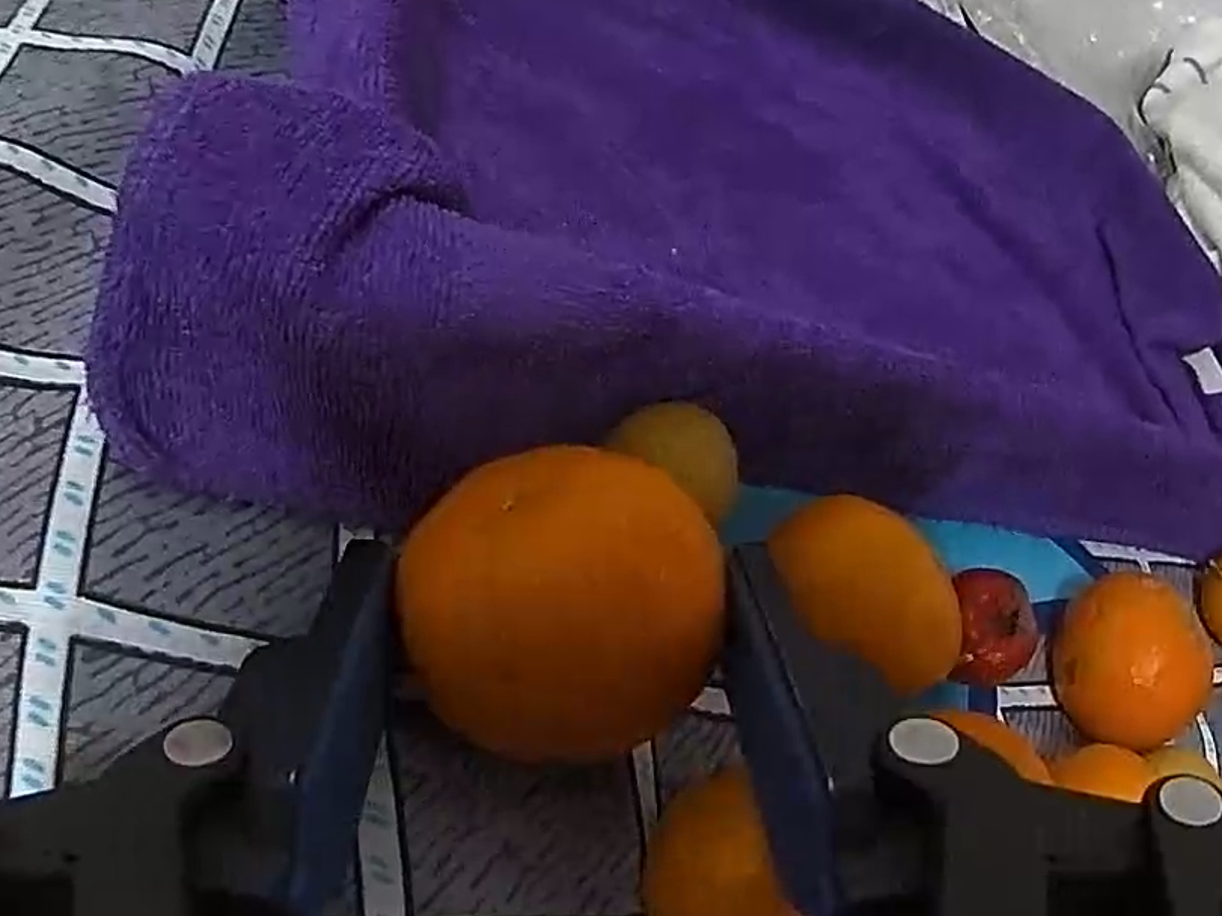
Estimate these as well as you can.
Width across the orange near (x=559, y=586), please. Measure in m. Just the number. 0.039
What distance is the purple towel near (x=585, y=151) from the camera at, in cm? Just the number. 21.6
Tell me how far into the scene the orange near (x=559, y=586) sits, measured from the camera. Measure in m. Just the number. 0.103
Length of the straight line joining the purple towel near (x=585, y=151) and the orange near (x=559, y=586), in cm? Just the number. 13.3
